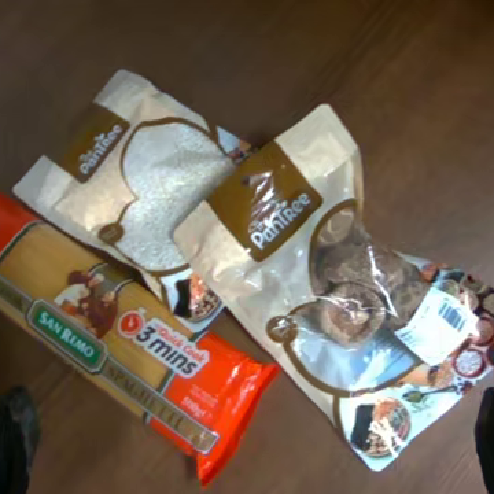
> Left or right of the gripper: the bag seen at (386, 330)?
Right
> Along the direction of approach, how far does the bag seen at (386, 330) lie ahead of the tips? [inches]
Approximately 7.6 in
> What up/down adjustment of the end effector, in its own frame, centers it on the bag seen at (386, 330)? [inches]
4.6 in down
